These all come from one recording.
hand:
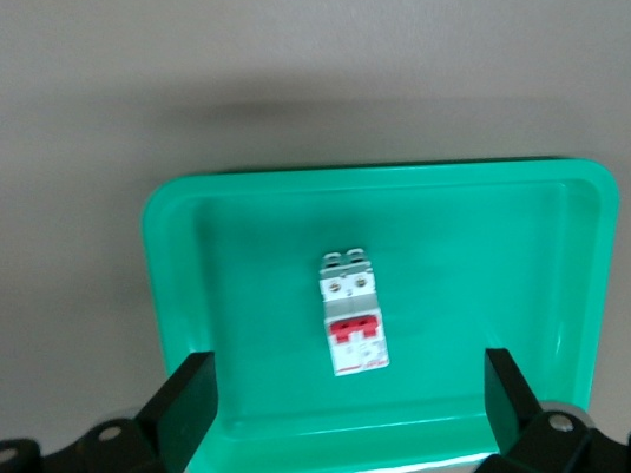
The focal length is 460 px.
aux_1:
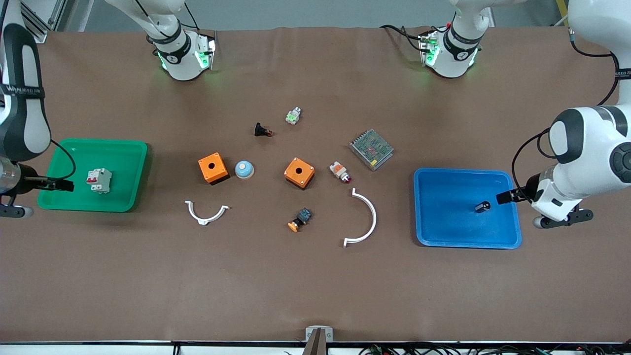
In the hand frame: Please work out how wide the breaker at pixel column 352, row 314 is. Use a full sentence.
In reality, the breaker at pixel column 352, row 314 is 3.5 centimetres wide.

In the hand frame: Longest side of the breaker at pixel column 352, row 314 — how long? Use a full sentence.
Physically, the breaker at pixel column 352, row 314 is about 8.2 centimetres in length.

